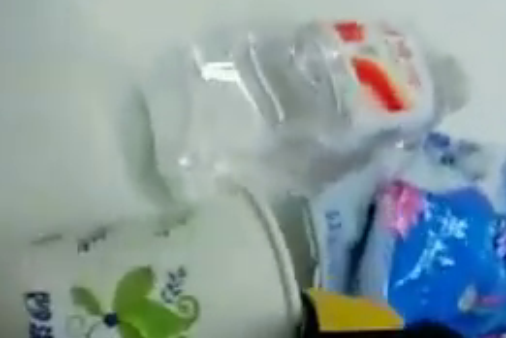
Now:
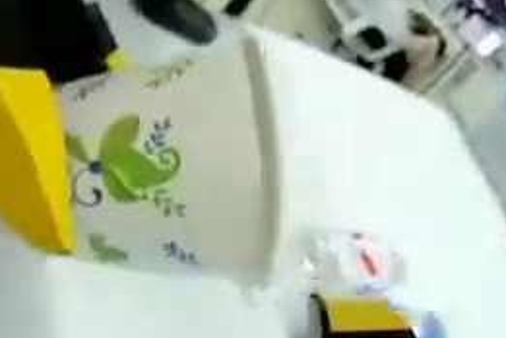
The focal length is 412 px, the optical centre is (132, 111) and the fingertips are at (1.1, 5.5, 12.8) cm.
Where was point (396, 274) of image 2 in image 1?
[446, 93]
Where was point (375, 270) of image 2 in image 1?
[396, 101]
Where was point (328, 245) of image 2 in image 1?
[306, 55]
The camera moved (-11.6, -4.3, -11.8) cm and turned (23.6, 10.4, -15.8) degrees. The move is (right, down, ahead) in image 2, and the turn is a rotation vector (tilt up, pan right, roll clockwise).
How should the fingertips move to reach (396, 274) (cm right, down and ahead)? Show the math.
Same point in image 1: (446, 93)
Lens distortion: too large to triangulate
Depth by eye ≈ 27.3 cm
Right of the camera ≈ 22.2 cm
Down from the camera ≈ 13.7 cm
Offset = (right, down, depth) - fingertips = (22.2, 13.7, 27.3) - (1.1, 5.5, 12.8) = (21.1, 8.2, 14.5) cm
Between the fingers? no
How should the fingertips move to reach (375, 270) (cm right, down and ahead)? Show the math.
Same point in image 1: (396, 101)
Lens distortion: too large to triangulate
Depth by eye ≈ 25.7 cm
Right of the camera ≈ 18.5 cm
Down from the camera ≈ 12.2 cm
Offset = (right, down, depth) - fingertips = (18.5, 12.2, 25.7) - (1.1, 5.5, 12.8) = (17.4, 6.7, 12.9) cm
Between the fingers? no
